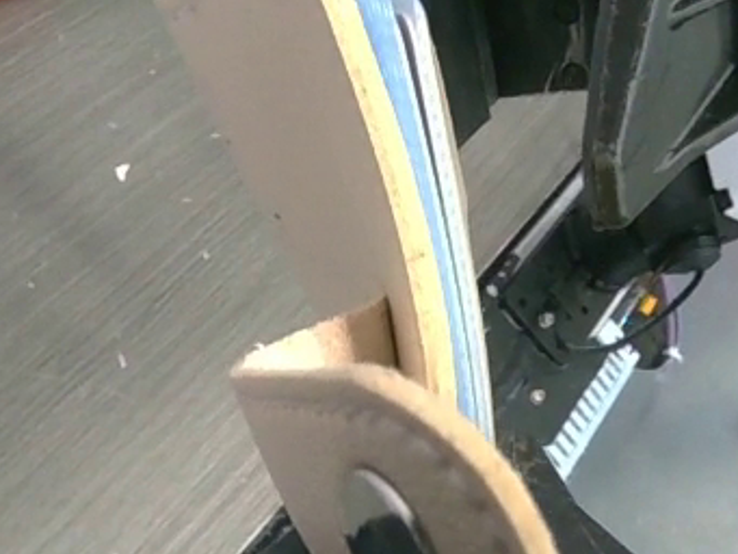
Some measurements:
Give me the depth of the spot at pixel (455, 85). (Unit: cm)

That's 18.8 centimeters.

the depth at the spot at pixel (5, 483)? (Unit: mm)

The spot at pixel (5, 483) sits about 450 millimeters away.

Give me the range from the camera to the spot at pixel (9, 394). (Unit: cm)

Somewhere near 46.4 centimeters.

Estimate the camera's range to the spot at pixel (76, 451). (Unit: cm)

It's 47.0 centimeters away.

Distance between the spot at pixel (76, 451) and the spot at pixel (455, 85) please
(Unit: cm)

Around 34.6 centimeters.

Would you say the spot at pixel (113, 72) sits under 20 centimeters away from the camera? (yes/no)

no

